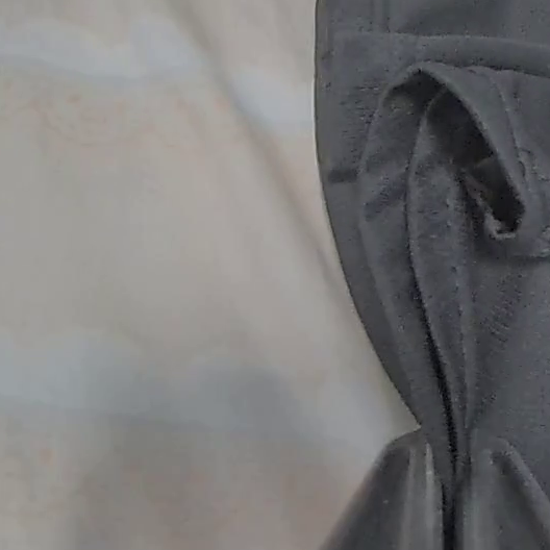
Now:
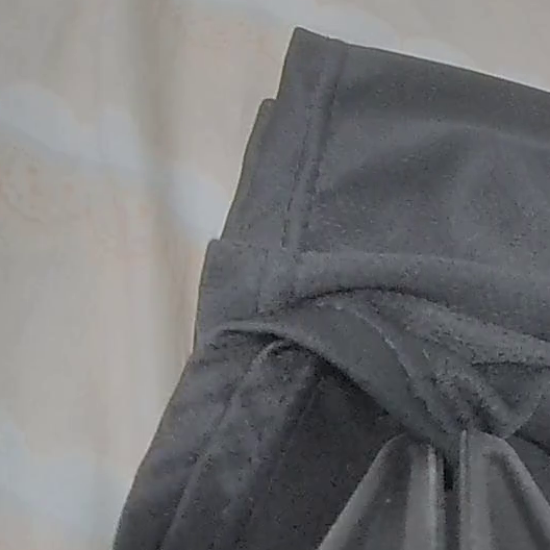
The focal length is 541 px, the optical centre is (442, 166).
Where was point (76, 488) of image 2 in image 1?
[227, 392]
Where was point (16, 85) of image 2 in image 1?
[29, 23]
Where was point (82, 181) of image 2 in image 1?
[136, 96]
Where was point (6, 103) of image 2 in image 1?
[24, 41]
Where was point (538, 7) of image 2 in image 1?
out of view
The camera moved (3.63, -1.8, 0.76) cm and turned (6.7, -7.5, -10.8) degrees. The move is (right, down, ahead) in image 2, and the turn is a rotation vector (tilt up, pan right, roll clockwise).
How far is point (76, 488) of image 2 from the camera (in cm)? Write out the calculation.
Match in image 1: (227, 392)
Lens distortion: too large to triangulate
Depth by eye ≈ 8.5 cm
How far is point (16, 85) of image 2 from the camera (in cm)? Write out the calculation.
Match in image 1: (29, 23)
Lens distortion: too large to triangulate
Depth by eye ≈ 12.8 cm
